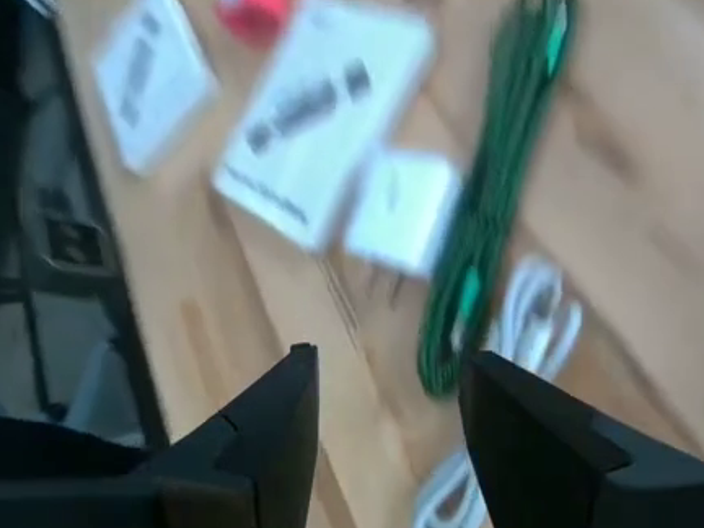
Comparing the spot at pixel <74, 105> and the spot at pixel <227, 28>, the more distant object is the spot at pixel <74, 105>.
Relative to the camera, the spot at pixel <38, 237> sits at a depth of 31.6 cm.
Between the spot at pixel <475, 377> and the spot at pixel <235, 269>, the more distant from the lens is the spot at pixel <235, 269>.
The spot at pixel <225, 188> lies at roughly 29.0 cm from the camera.
